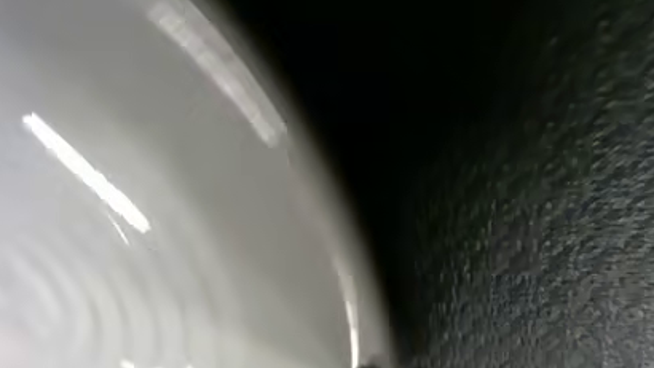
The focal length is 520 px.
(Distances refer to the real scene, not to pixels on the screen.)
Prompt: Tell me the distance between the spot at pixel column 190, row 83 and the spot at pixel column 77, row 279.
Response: 55 millimeters

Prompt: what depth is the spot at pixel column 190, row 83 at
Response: 91 millimeters

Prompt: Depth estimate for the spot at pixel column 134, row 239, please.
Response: 109 millimeters

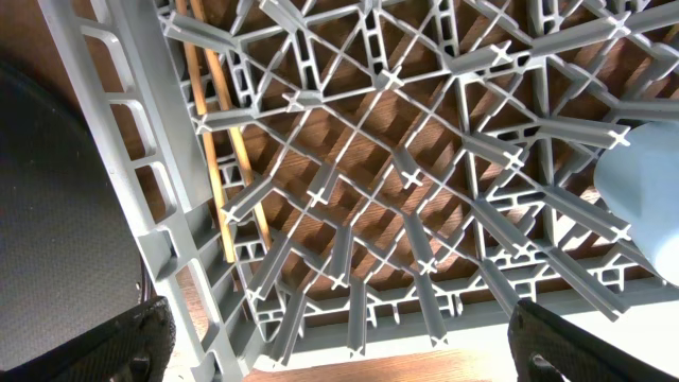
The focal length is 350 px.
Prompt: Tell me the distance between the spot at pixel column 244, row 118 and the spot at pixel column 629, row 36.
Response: 269 millimeters

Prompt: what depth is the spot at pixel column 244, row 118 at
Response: 243 millimeters

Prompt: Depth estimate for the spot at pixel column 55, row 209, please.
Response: 315 millimeters

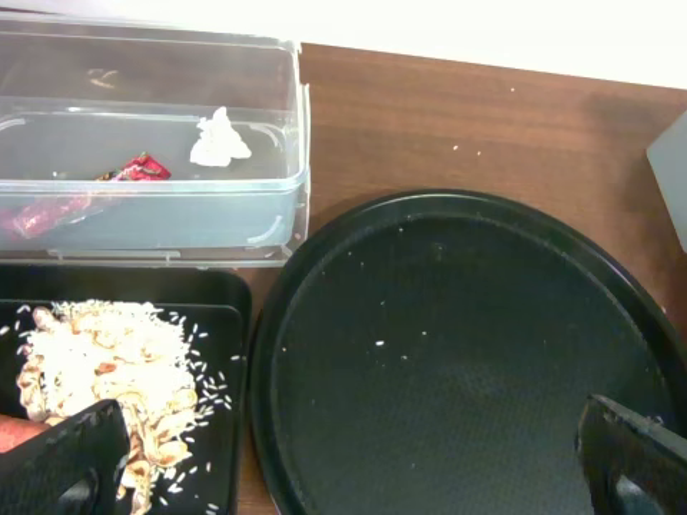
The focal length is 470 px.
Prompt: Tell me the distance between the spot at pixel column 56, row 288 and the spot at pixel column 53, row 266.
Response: 20 millimeters

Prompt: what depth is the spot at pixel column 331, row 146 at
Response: 496 millimeters

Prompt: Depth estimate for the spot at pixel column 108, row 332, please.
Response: 346 millimeters

